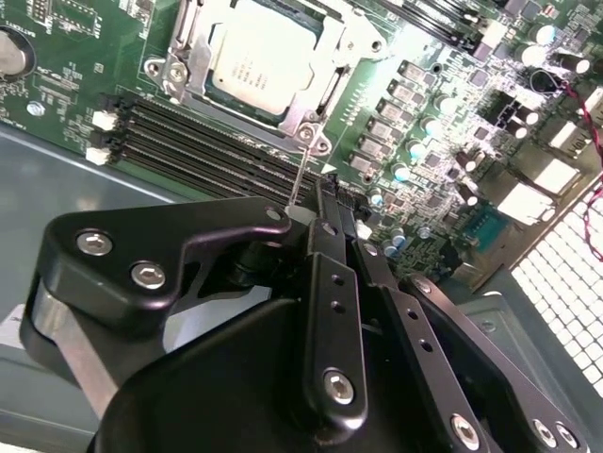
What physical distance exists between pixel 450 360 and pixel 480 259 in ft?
0.461

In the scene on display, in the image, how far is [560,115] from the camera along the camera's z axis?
187 mm

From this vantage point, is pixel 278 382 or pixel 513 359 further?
pixel 513 359

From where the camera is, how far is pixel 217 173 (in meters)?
0.211

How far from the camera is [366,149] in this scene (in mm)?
198

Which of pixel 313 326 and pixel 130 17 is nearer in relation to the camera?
pixel 313 326

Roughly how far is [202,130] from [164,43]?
44mm

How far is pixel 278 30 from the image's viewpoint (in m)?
0.168

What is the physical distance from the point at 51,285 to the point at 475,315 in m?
0.184

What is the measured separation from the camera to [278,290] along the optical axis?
111 mm

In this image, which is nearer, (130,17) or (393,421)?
(393,421)

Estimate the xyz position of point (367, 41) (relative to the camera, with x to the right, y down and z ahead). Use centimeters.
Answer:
(3.2, -8.6, 17.4)

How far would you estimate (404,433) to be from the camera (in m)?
0.069

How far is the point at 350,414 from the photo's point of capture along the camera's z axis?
60 mm

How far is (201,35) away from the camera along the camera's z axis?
0.170 meters

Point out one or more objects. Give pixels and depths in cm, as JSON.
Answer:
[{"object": "green circuit board", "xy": [86, 71], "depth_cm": 18.5}, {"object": "small square cpu", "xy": [259, 58], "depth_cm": 17.4}, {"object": "thin silvery metal cpu cover", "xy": [193, 42], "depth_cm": 17.2}]

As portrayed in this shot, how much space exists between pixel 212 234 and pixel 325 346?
0.127ft

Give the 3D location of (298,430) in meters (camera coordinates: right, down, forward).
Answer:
(0.000, 0.034, 0.061)
